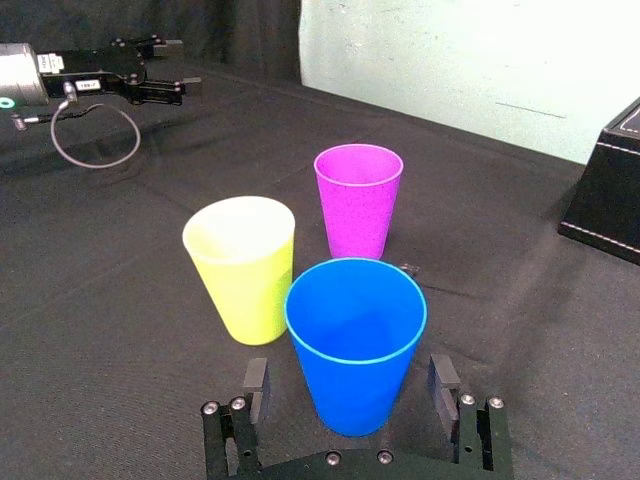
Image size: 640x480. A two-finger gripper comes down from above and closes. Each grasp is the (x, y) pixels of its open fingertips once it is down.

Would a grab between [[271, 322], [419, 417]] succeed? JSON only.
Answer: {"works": true}

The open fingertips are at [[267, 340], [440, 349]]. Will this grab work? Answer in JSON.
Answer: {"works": true}

